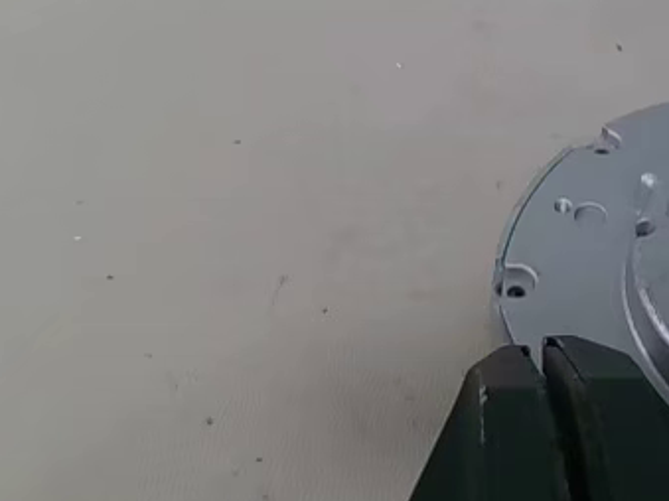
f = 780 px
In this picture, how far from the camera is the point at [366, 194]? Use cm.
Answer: 16.7 cm
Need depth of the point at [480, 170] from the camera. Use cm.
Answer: 16.7 cm
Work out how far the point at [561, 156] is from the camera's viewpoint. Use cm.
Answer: 13.5 cm
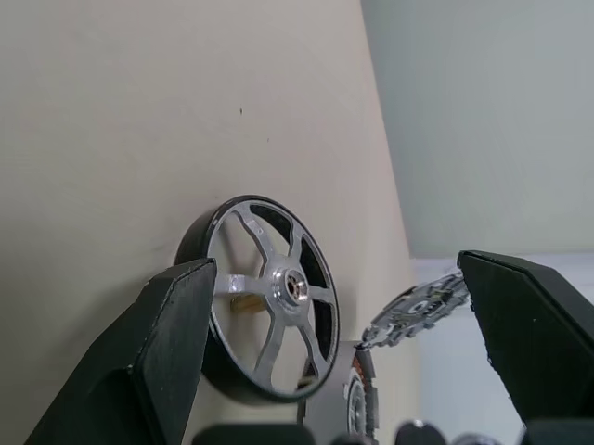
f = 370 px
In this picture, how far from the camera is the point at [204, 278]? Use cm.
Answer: 9.1 cm
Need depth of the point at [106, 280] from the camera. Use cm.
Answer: 9.6 cm
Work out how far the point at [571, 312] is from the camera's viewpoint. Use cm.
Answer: 6.3 cm
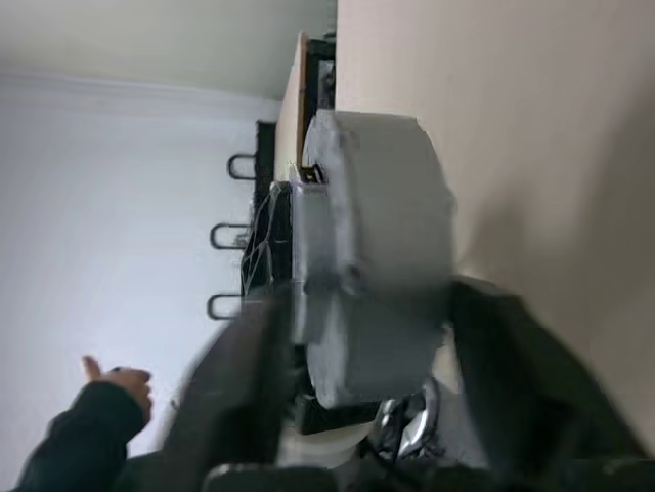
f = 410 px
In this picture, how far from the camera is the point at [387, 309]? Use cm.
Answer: 9.0 cm
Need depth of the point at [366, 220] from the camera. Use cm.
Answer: 8.7 cm
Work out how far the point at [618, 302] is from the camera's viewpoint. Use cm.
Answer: 13.6 cm
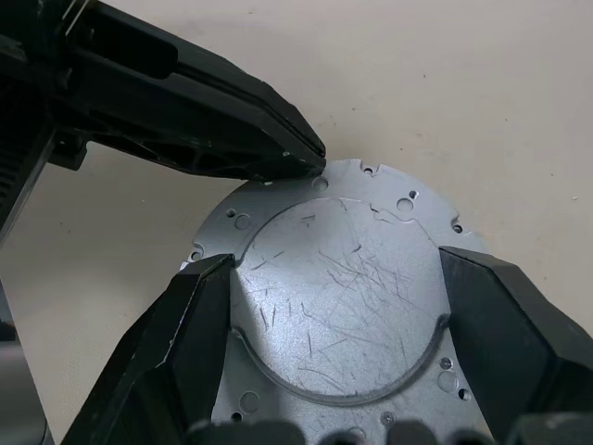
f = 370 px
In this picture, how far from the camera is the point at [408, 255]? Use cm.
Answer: 9.9 cm
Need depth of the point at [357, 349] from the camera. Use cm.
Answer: 9.0 cm
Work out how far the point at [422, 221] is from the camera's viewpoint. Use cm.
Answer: 10.4 cm
